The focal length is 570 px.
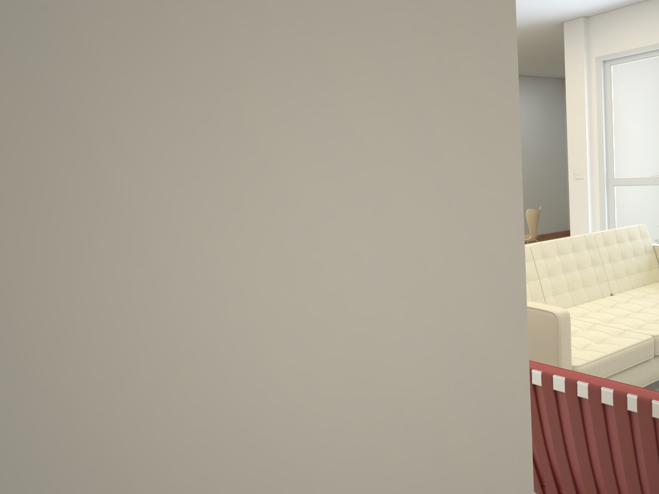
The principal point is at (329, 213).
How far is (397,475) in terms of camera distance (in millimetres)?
470

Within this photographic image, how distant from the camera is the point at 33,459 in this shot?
32 cm

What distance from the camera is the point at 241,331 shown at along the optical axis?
389mm

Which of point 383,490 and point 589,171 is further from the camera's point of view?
point 589,171

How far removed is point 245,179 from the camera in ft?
1.28

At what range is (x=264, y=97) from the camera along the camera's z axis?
0.40 metres

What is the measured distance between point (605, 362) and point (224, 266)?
3216 mm

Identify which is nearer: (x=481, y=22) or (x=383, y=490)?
(x=383, y=490)

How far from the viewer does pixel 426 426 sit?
1.60ft

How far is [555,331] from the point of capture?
2908 mm

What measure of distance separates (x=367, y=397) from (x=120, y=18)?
324mm

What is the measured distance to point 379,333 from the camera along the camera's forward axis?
46cm

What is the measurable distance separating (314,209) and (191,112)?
0.37 feet

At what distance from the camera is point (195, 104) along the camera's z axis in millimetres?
369

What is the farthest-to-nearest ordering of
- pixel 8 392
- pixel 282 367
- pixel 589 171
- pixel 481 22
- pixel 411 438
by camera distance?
1. pixel 589 171
2. pixel 481 22
3. pixel 411 438
4. pixel 282 367
5. pixel 8 392

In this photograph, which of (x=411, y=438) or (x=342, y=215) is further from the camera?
(x=411, y=438)

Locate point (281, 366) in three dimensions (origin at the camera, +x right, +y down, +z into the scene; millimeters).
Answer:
(-34, 109, 407)

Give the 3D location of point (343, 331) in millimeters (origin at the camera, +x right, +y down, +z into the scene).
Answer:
(11, 91, 437)

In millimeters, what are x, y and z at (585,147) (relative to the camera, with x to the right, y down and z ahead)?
(3052, -785, 6797)

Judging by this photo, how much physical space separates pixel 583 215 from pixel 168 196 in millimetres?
7264

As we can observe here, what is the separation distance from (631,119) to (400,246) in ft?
22.9

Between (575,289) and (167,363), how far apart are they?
4315 millimetres

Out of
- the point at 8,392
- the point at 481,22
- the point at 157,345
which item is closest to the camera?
the point at 8,392
